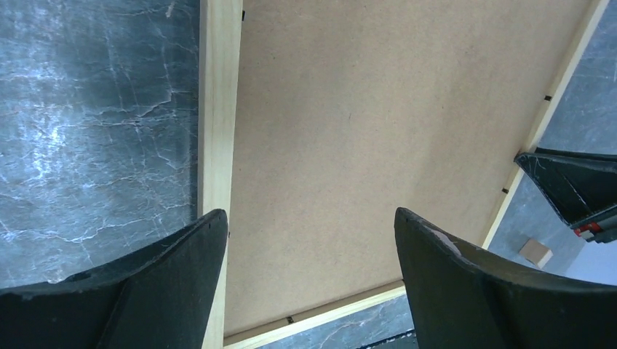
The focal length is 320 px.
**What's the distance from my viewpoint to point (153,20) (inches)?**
5.3 in.

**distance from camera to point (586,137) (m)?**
0.416 m.

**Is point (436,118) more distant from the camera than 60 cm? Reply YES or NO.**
NO.

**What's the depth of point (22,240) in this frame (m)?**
0.149 m.

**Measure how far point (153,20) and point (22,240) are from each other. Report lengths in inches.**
4.8 in.

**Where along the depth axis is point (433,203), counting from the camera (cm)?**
29.5 cm.

